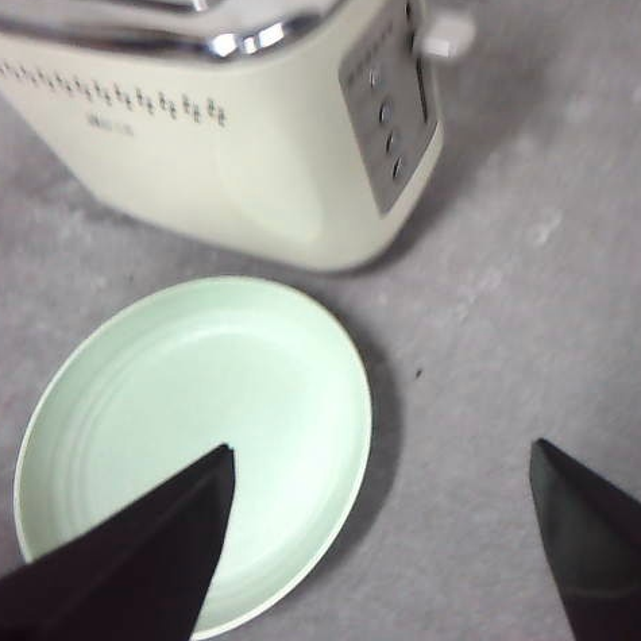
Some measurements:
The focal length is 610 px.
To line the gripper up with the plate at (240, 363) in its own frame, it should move 8.6 cm to the left and 8.9 cm down.
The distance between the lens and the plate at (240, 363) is 36.9 cm.
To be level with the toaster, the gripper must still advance 17.6 cm.
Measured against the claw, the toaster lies left.
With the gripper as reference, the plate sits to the left.
